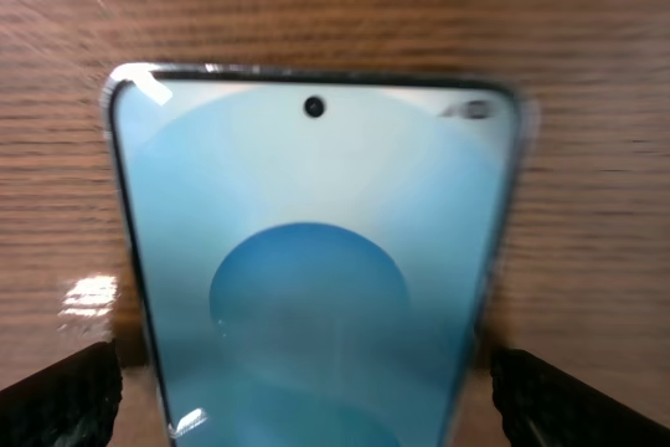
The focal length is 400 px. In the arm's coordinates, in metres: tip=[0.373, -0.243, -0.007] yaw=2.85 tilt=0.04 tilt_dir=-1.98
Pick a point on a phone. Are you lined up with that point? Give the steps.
Phone: at (317, 184)
Spot straight below the gripper: (311, 367)
Error right in the picture ≈ 0.001 m
Error up in the picture ≈ 0.046 m
Picture right, in the arm's axes = (cos(yaw), sin(yaw)) = (cos(2.85), sin(2.85)) = (-0.958, 0.287)
Picture up, in the arm's axes = (-sin(yaw), cos(yaw)) = (-0.287, -0.958)
Move = error right · picture right + error up · picture up = 0.001 · (-0.958, 0.287) + 0.046 · (-0.287, -0.958) = (-0.014, -0.044) m
New position = tip + move = (0.373, -0.243) + (-0.014, -0.044) = (0.359, -0.287) m
Distance to move = √((-0.014)² + (-0.044)²) = 0.046 m
Lined up (within 0.02 m)? 0.046 ≥ 0.02, so no
